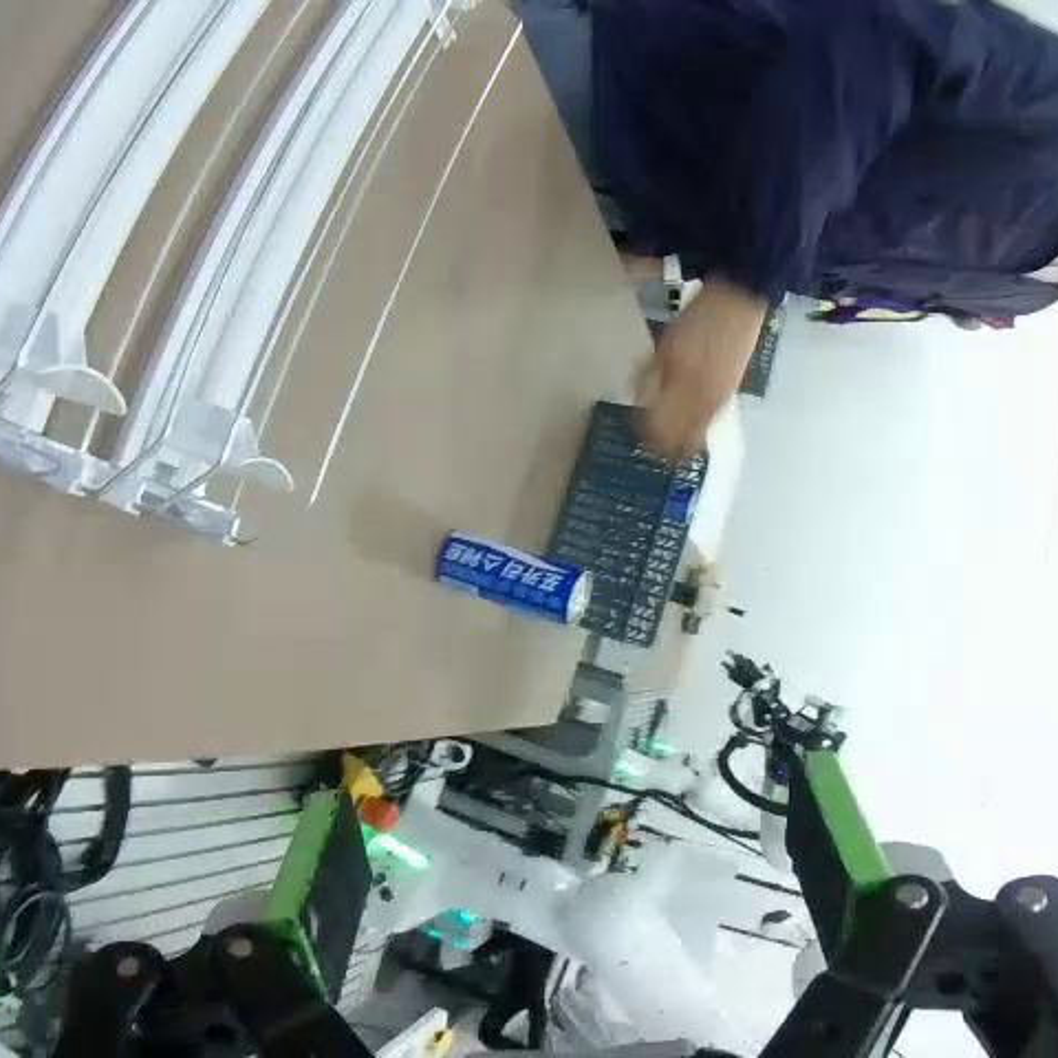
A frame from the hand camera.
Query: Check whether the width of the can is under 80 mm. Write 1 for yes and 0 for no.
Result: 1
Query: Compute the real length of the can. No need to be exact.
Result: ~138 mm
Query: I'm trying to figure out if the dispenser or the can is closer to the camera. Which?
Result: the dispenser
